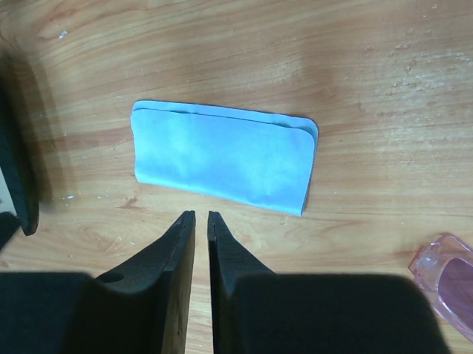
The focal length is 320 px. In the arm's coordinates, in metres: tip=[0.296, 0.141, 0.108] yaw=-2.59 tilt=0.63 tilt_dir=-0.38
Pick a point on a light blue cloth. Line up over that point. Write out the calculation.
Light blue cloth: pixel (224, 152)
Spot straight below the gripper: (256, 161)
Gap right in the image: about -0.024 m
Gap up in the image: about 0.003 m
Image right, in the arm's axes = (cos(yaw), sin(yaw)) = (cos(-2.59), sin(-2.59)) = (-0.852, -0.524)
Image up, in the arm's axes = (-sin(yaw), cos(yaw)) = (0.524, -0.852)
Move = gap right * image right + gap up * image up = -0.024 * (-0.852, -0.524) + 0.003 * (0.524, -0.852) = (0.022, 0.010) m
Goal = tip + move = (0.296, 0.141) + (0.022, 0.010) = (0.318, 0.151) m
Distance to move = sqrt(0.022^2 + 0.010^2) = 0.024 m
Lined up before moving (within 0.02 m)? 0.024 >= 0.02, so no
